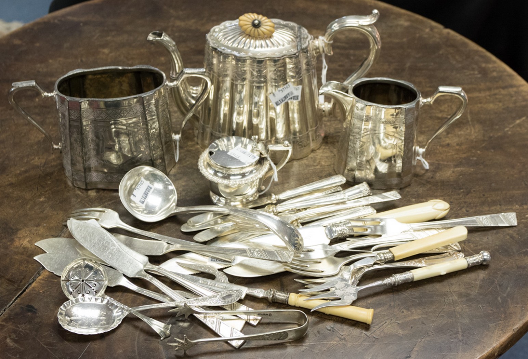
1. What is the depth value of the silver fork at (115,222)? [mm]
763
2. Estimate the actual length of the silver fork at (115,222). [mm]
196
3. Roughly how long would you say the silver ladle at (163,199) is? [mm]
176
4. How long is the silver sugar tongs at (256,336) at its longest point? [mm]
108
